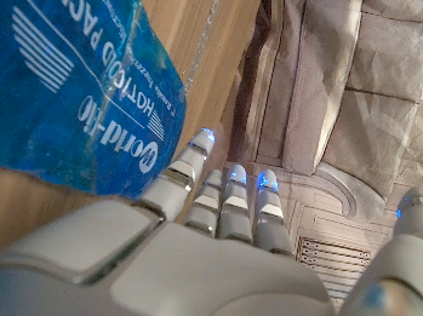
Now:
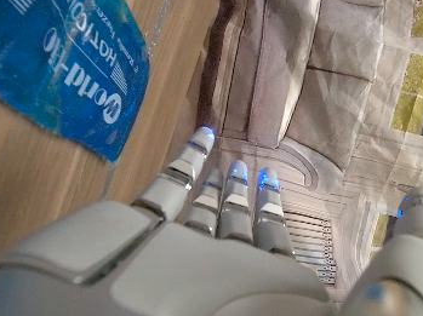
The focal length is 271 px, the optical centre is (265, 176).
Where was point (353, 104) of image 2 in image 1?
[397, 127]
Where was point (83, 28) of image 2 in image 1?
[120, 85]
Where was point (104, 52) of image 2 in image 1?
[142, 104]
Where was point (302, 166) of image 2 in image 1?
[340, 193]
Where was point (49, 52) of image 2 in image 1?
[84, 121]
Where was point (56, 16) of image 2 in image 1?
[92, 82]
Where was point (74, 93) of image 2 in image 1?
[110, 151]
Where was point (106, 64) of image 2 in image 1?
[143, 115]
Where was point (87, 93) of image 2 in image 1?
[124, 148]
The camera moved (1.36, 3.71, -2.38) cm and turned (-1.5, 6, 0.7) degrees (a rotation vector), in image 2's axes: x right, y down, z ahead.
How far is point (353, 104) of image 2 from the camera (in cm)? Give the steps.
Match in image 1: (397, 127)
Lens distortion: small, but non-square pixels can throw off triangulation
Depth by eye ≈ 60.2 cm
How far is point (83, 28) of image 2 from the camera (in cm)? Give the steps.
Match in image 1: (120, 85)
Lens distortion: small, but non-square pixels can throw off triangulation
Depth by eye ≈ 19.0 cm
